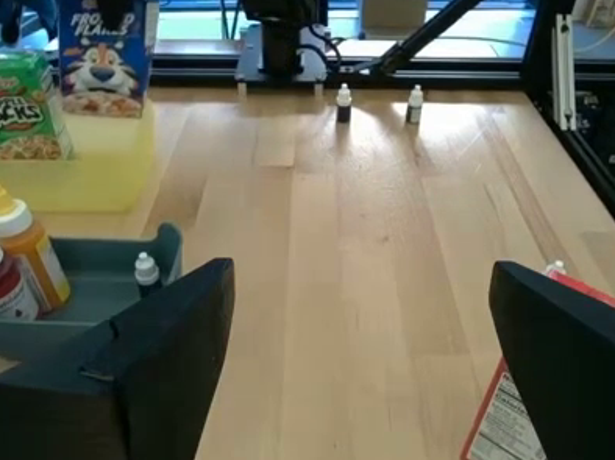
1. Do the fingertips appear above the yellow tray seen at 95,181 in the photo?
no
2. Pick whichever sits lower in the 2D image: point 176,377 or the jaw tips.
point 176,377
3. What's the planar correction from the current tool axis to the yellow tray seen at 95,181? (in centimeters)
22.5cm left, 10.2cm down
